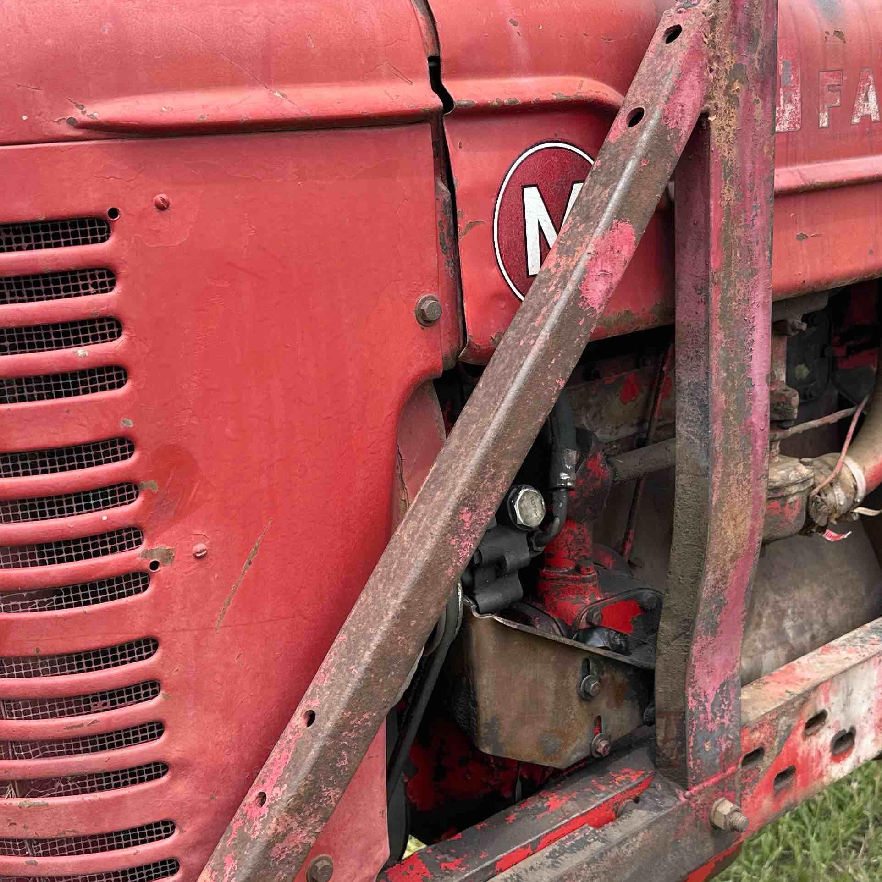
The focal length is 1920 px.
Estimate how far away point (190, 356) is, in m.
1.460
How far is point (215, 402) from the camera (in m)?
1.477
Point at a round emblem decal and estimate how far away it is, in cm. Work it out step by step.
Location: (534, 209)
Edges: (506, 283), (562, 142)
Span in the image = √((562 - 506)² + (283 - 142)²) = 152 px
Actual span ≈ 12.9 cm
Depth = focal length × actual span / span in the image = 1920 × 12.9 / 152 = 162.9 cm
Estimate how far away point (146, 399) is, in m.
1.449
